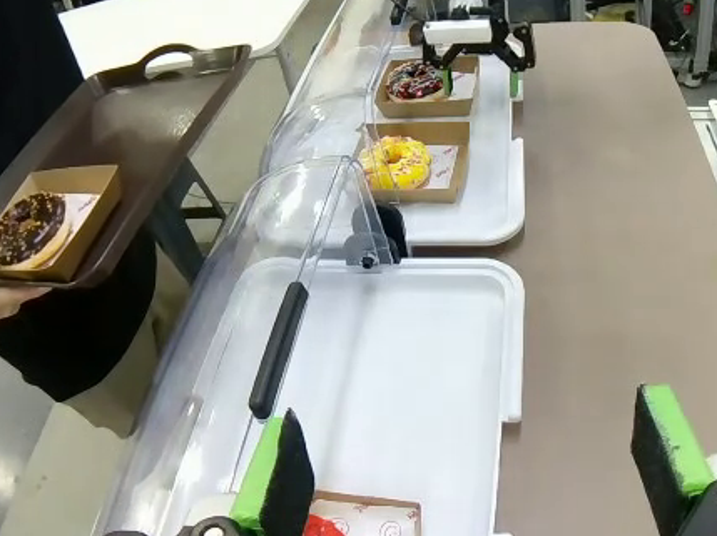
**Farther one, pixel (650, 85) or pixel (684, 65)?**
Pixel (684, 65)

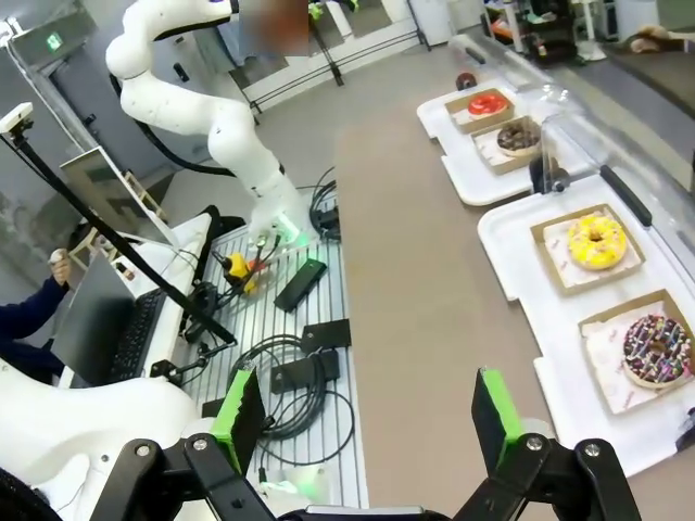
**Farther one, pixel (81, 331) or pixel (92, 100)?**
Pixel (92, 100)

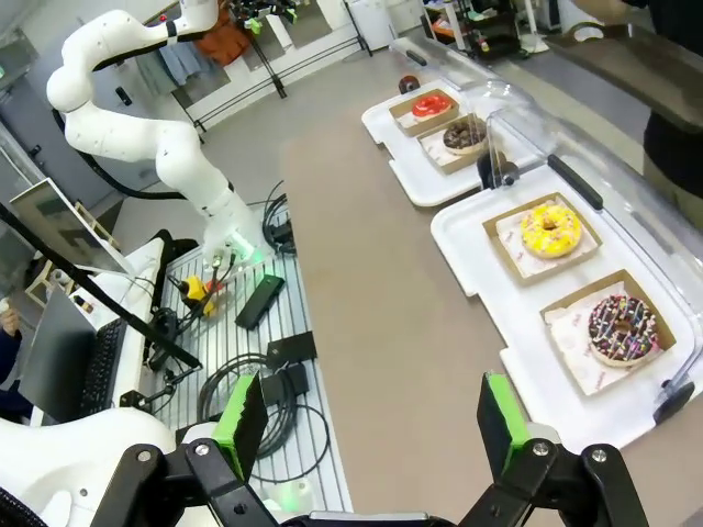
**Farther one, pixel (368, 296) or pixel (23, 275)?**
Pixel (23, 275)

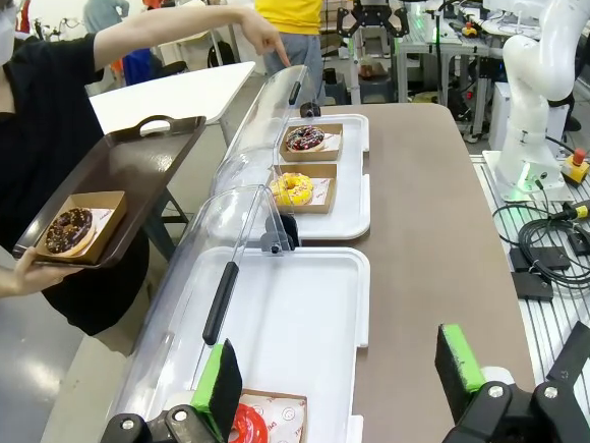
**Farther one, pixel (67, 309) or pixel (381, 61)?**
Pixel (381, 61)

